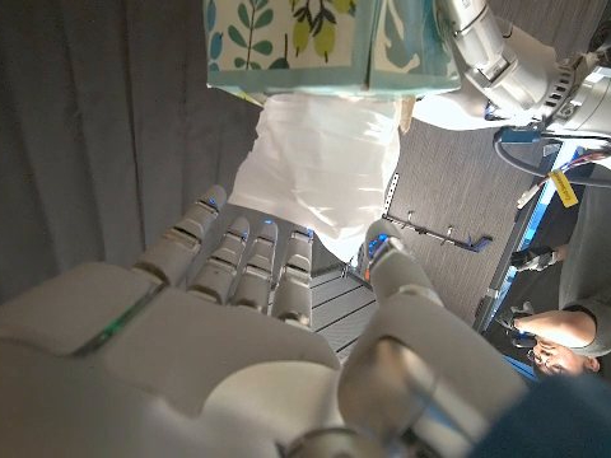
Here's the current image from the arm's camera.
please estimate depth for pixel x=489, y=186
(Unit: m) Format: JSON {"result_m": 1.85}
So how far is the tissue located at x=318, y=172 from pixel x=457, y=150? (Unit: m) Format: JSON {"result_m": 2.10}
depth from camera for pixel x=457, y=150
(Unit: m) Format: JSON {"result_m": 1.95}
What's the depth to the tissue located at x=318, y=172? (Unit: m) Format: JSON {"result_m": 0.16}
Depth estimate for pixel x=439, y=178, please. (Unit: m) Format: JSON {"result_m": 2.06}
